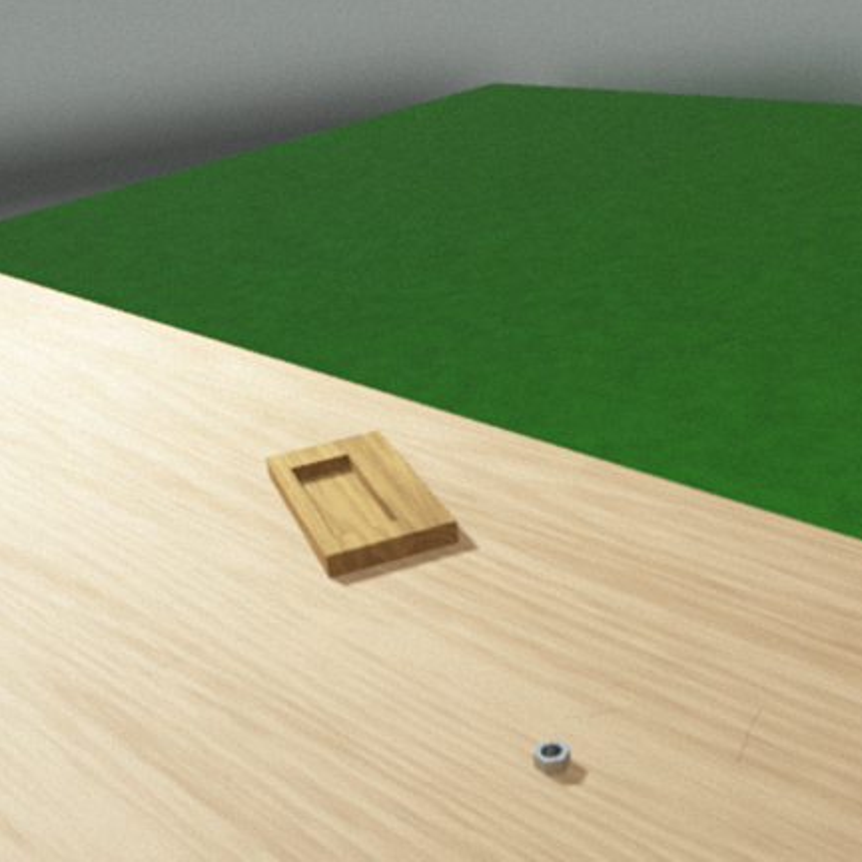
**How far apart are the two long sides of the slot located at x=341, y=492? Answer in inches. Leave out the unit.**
1

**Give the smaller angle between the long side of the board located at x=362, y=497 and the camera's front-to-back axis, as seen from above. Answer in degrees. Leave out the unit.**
16

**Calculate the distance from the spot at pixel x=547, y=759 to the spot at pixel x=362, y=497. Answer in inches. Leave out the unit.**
8

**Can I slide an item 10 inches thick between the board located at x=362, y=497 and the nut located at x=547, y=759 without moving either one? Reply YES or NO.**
NO

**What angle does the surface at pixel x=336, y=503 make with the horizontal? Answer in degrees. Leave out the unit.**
0

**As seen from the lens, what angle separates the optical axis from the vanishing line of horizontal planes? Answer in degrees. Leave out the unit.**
24

